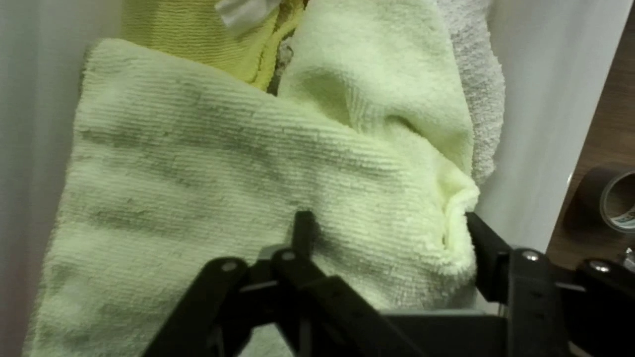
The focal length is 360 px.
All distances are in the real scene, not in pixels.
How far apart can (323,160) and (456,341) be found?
7.4 centimetres

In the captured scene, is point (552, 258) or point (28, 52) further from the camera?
point (552, 258)

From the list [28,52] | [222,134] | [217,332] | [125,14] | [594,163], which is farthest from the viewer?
[594,163]

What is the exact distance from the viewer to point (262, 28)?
0.182 metres

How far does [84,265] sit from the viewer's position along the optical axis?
144 millimetres

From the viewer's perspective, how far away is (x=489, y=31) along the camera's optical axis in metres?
0.179

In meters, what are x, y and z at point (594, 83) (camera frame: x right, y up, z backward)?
(0.109, 0.039, -0.144)

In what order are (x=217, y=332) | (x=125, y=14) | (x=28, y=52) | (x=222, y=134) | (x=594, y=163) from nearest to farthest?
(x=217, y=332)
(x=222, y=134)
(x=28, y=52)
(x=125, y=14)
(x=594, y=163)

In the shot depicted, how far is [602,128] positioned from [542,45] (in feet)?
1.399

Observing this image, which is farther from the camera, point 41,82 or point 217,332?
point 41,82

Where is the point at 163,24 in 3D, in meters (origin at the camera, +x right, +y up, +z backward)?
(-0.084, 0.085, -0.197)

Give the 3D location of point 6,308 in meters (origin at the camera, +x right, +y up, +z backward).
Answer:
(-0.177, -0.072, -0.206)

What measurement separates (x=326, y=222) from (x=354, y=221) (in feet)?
0.036

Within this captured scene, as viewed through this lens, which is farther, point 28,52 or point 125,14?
point 125,14

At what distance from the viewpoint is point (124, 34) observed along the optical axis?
0.206 metres

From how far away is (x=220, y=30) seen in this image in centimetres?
18.8

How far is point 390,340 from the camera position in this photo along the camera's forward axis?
0.076 meters

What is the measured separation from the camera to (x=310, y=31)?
0.145 metres

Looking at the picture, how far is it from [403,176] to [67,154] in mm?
195

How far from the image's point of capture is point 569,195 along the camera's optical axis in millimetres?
502

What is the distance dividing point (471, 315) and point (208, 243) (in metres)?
0.099

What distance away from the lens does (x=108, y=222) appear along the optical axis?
149mm

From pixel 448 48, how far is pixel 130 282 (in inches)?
6.14
